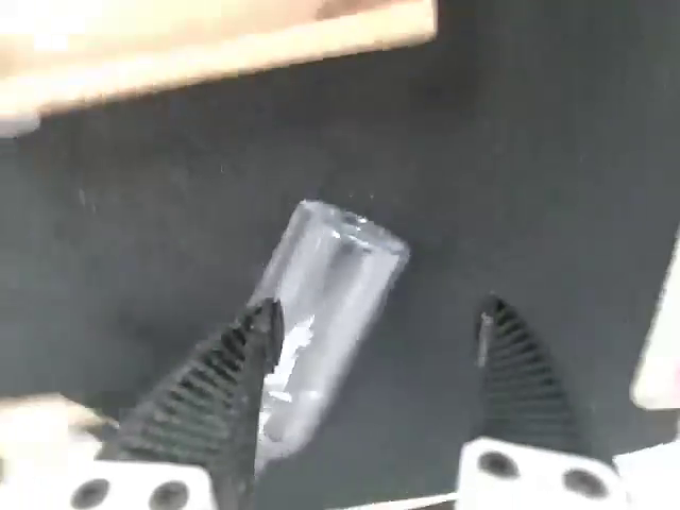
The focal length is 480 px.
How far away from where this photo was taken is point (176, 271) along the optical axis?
0.614ft

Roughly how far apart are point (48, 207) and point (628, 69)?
0.715 ft

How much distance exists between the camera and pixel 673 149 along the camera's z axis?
18.9cm

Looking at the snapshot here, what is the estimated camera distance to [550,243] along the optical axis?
19.7cm

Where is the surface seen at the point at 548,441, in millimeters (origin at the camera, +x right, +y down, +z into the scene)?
(36, 33, 82)

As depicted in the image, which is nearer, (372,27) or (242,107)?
(372,27)

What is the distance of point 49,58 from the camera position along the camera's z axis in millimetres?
160

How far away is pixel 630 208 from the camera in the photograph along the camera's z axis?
0.641ft

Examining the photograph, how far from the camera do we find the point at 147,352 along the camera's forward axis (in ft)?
0.645

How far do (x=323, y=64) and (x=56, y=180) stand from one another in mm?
103

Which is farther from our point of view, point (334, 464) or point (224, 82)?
point (334, 464)

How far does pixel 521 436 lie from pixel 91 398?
0.180 metres

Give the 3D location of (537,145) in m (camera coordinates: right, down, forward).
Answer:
(0.077, -0.040, 0.184)

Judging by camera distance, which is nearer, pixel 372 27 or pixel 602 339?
pixel 372 27

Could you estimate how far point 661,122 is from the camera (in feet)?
0.607

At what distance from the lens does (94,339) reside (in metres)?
0.192

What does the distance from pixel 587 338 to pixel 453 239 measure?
0.261 ft
